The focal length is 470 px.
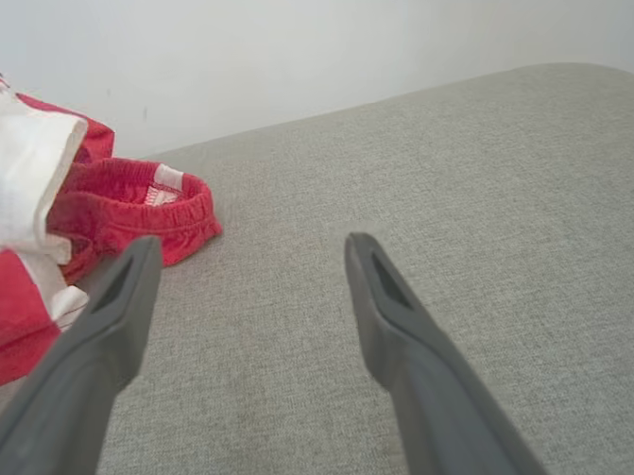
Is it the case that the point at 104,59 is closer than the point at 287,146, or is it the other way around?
the point at 287,146

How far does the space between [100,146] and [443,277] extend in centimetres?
20.3

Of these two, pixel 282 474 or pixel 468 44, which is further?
pixel 468 44

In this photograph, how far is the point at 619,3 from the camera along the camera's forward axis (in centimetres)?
58.3

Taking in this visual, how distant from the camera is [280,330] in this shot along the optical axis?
0.214m

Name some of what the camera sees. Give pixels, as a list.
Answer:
- elastic band (135, 201)

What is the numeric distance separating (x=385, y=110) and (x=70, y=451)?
1.294 ft

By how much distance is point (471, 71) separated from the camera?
0.602m

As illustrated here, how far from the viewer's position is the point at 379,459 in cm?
16.7

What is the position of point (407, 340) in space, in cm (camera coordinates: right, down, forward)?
(1.6, 1.8, 8.2)

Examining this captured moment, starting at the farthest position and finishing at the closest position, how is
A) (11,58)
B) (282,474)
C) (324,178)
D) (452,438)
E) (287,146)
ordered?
(11,58) > (287,146) > (324,178) > (282,474) > (452,438)

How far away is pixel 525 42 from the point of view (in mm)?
594

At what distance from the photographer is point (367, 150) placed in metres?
0.345

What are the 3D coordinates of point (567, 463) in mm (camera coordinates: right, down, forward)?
(83, 75, 160)

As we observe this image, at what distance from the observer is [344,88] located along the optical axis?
59.0 cm

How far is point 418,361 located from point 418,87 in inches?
22.78

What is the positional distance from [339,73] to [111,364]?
0.555 meters

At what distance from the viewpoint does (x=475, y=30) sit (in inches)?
22.69
